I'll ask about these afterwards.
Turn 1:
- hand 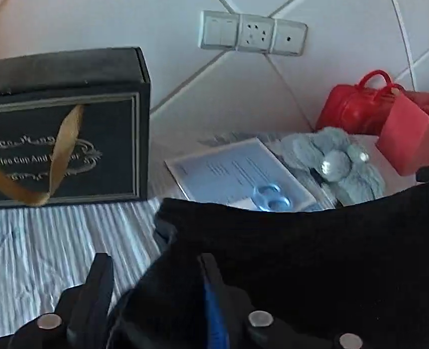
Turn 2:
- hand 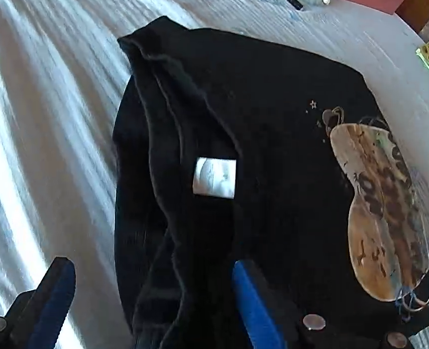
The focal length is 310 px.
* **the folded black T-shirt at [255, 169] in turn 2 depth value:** 8 inches
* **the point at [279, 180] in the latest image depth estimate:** 8 inches
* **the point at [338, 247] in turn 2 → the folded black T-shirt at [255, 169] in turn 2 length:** 3 inches
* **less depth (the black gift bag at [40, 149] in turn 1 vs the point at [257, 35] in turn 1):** the black gift bag at [40, 149] in turn 1
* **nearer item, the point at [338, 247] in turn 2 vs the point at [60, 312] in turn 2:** the point at [60, 312] in turn 2
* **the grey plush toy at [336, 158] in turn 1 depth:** 19 inches
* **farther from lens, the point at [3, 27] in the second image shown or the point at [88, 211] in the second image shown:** the point at [3, 27] in the second image shown
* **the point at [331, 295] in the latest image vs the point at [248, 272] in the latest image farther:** the point at [331, 295] in the latest image
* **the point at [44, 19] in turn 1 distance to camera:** 20 inches
